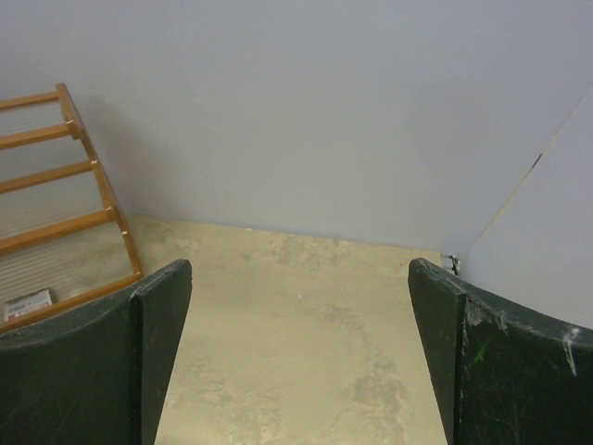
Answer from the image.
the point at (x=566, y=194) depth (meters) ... 0.494
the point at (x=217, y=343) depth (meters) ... 0.615
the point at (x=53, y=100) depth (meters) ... 0.529
